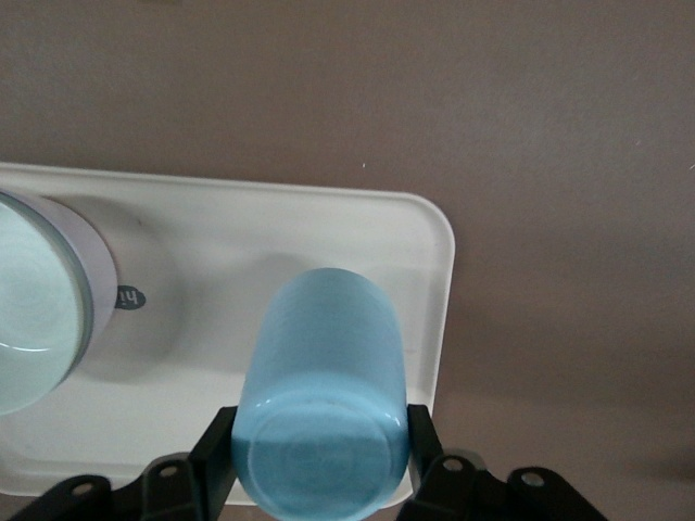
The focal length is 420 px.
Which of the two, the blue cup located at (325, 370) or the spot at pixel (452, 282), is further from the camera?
I'd go with the spot at pixel (452, 282).
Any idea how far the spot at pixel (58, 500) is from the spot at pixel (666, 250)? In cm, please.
Around 32.2 centimeters, point to point.
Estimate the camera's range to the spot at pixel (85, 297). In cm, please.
The spot at pixel (85, 297) sits about 20.5 centimeters away.
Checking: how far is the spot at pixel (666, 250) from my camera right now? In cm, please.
Maybe 26.4 centimeters.
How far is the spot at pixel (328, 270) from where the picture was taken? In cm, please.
The camera is 20.3 centimeters from the spot at pixel (328, 270).
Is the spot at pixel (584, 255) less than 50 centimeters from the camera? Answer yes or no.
yes
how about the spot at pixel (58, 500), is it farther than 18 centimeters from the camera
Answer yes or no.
no
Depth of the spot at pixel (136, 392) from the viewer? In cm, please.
The camera is 27.6 centimeters from the spot at pixel (136, 392).
